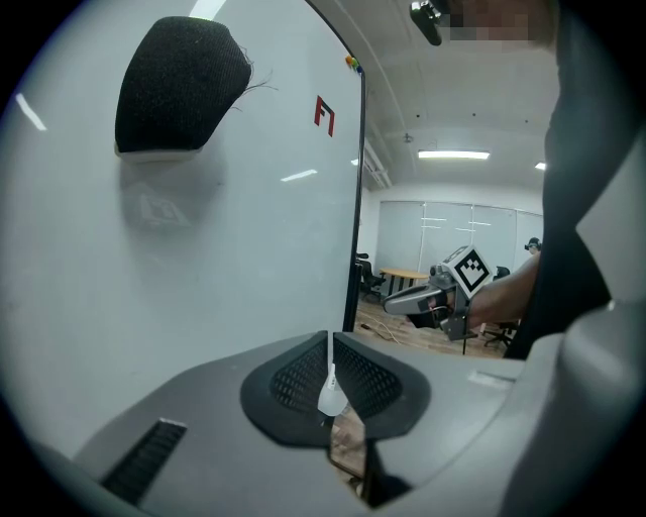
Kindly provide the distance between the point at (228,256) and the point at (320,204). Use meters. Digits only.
0.145
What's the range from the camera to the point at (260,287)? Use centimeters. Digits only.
15.0
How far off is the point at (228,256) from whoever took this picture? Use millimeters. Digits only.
118
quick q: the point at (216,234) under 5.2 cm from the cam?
no
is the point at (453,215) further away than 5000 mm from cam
no
